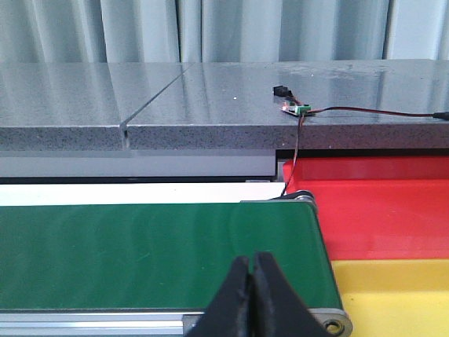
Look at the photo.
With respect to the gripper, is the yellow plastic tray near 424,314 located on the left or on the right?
Right
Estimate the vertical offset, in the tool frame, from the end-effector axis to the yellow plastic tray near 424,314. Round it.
Down: 16 cm
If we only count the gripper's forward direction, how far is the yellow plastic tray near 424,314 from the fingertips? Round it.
19 cm
